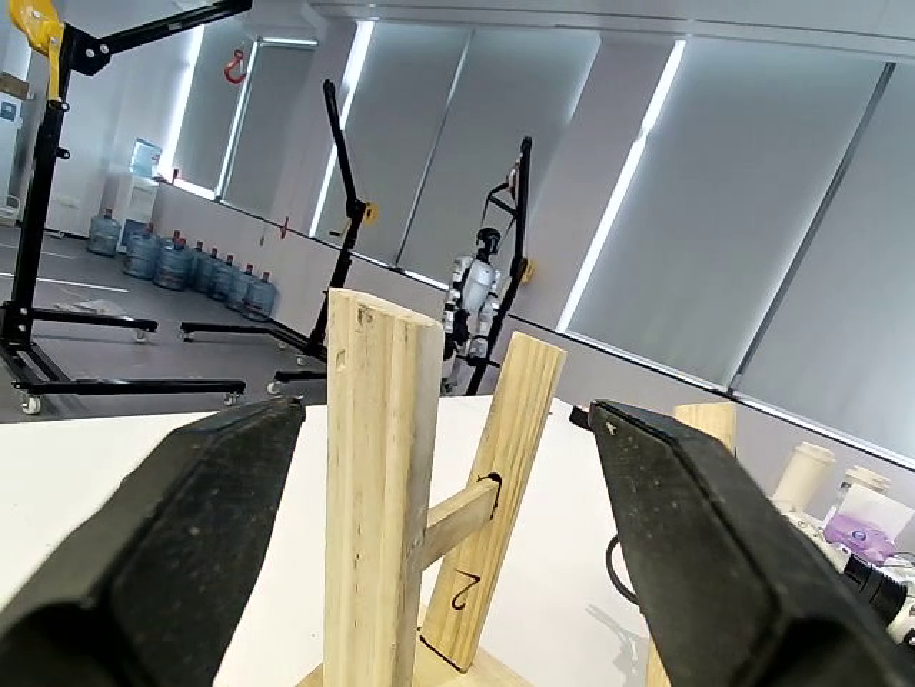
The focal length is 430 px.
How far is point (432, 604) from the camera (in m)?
0.286
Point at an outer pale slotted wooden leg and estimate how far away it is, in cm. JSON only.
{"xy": [465, 586], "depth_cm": 27.9}
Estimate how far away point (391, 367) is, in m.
0.127
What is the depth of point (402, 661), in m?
0.164
